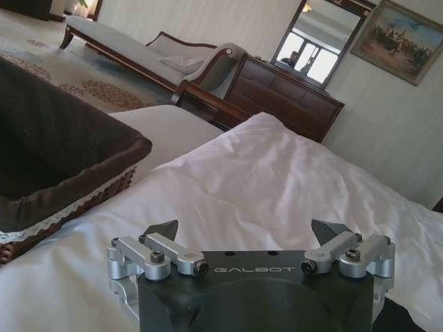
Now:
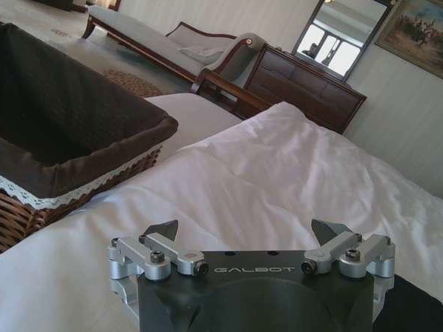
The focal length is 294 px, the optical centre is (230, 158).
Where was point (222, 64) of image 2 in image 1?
[202, 74]
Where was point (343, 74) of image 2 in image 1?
[321, 82]
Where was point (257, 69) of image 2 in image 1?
[237, 78]
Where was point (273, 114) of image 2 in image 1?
[251, 126]
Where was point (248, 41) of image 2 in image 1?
[228, 51]
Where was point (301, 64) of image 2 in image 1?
[280, 73]
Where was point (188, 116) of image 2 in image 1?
[165, 131]
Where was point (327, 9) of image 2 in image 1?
[305, 18]
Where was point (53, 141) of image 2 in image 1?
[26, 164]
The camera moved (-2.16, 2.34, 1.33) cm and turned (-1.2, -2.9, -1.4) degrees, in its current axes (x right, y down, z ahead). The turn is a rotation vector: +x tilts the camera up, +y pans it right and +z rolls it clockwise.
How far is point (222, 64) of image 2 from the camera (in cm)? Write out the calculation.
Match in image 1: (202, 74)
Lens distortion: small
Without the rotation = (202, 74) rotated by (1.2, 2.9, 1.4) degrees = (219, 67)
Disparity in x = 219 - 222 = -3 px, too small to triangulate
Depth by eye ~ 285.4 cm
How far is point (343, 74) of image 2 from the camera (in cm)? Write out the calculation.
Match in image 1: (321, 82)
Lens distortion: small
Without the rotation = (321, 82) rotated by (1.2, 2.9, 1.4) degrees = (340, 76)
Disparity in x = 340 - 343 = -3 px, too small to triangulate
Depth by eye ~ 319.8 cm
